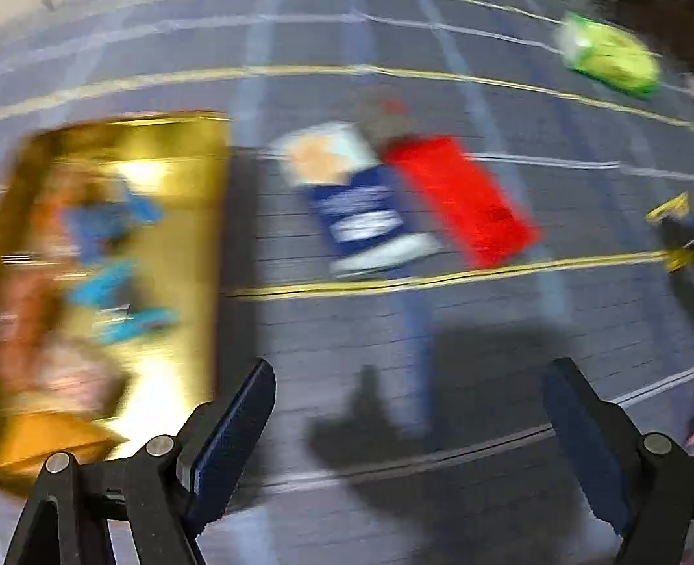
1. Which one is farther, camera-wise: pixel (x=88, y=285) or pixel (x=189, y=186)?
pixel (x=189, y=186)
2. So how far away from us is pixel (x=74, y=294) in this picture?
23.6 cm
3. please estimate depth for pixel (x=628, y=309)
26.8 cm
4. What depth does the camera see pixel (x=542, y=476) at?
21.1 cm
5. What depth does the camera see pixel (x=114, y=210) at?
24.6 cm
